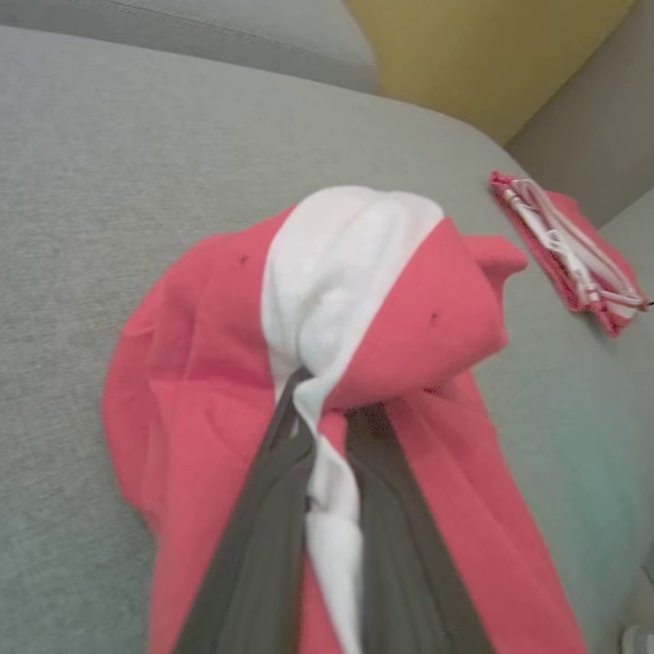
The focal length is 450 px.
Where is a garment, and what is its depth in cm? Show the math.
Pixel: (584, 264)
Edges: (527, 179), (624, 326)
Apparent size = √((624 - 527)² + (326 - 179)²) = 176 px
True size ≈ 16.2 cm
Depth = focal length × true size / apparent size = 450 × 16.2 / 176 = 41.4 cm
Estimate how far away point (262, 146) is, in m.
0.28
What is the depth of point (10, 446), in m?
0.14
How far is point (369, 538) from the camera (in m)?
0.07
